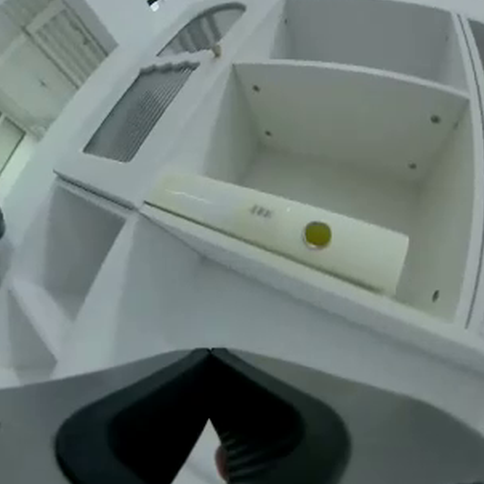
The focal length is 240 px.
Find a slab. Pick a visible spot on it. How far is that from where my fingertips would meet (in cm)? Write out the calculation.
Where the fingertips would meet: pixel (192, 347), depth: about 10.7 cm
Slab: pixel (294, 229), depth: about 23.1 cm
Ahead = object depth - fingertip depth = 23.1 - 10.7 = 12.4 cm
Right of the fingertips: about 9.3 cm
Down from the fingertips: about -5.7 cm
Total distance = sqrt(ahead^2 + right^2 + down^2) = sqrt(12.4^2 + 9.3^2 + (-5.7)^2) = 16.5 cm
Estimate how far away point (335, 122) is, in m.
0.387
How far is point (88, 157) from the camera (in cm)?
42.0
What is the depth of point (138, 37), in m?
1.376
